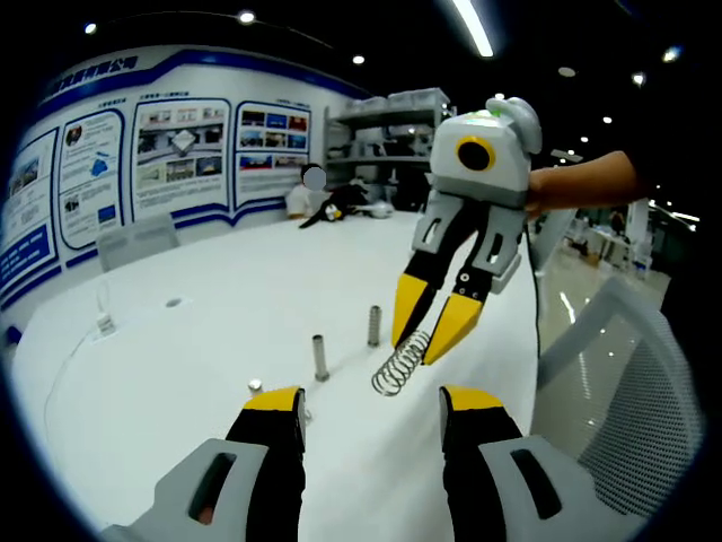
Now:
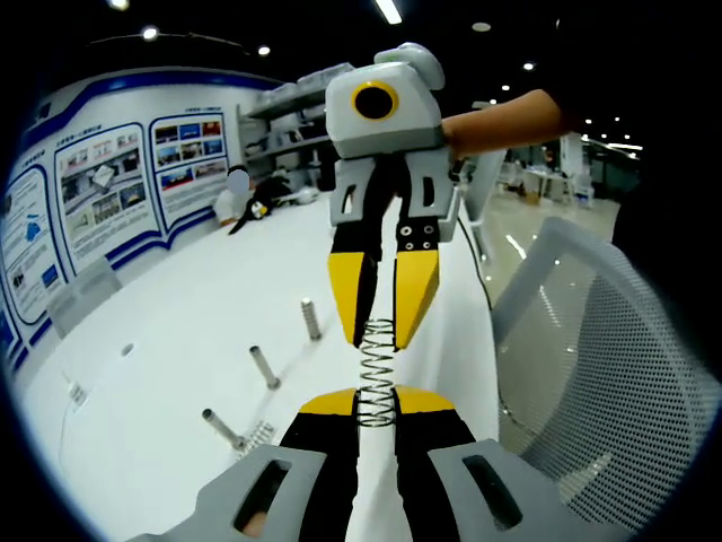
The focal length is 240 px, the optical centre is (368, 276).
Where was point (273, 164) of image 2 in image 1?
[352, 172]
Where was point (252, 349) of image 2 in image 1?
[314, 337]
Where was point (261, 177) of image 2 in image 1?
[338, 182]
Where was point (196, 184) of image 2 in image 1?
[274, 173]
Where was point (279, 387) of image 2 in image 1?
[326, 381]
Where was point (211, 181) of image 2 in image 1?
[289, 173]
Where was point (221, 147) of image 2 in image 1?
[304, 144]
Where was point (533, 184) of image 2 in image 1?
[596, 245]
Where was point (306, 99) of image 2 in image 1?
[393, 116]
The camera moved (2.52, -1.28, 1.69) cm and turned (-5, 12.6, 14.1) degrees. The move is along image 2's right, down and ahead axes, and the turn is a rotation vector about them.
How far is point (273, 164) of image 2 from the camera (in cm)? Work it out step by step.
In image 1: (352, 172)
Lens distortion: too large to triangulate
Depth by eye ≈ 276.9 cm
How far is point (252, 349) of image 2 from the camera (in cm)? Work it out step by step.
In image 1: (314, 337)
Lens distortion: too large to triangulate
Depth by eye ≈ 21.4 cm
